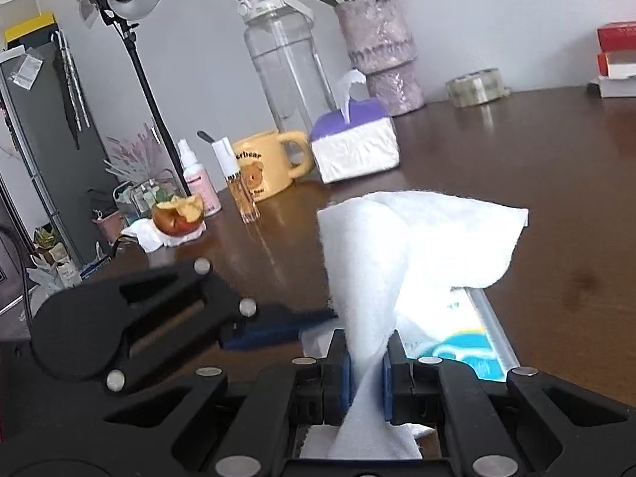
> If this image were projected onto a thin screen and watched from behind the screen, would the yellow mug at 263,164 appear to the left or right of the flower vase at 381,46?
Right.
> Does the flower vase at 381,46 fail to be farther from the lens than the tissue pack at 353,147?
No.
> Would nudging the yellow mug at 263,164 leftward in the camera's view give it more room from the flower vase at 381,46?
Yes.
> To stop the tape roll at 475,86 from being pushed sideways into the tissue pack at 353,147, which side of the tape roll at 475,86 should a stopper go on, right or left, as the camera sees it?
Left.
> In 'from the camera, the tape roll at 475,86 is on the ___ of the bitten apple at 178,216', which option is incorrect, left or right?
Left.
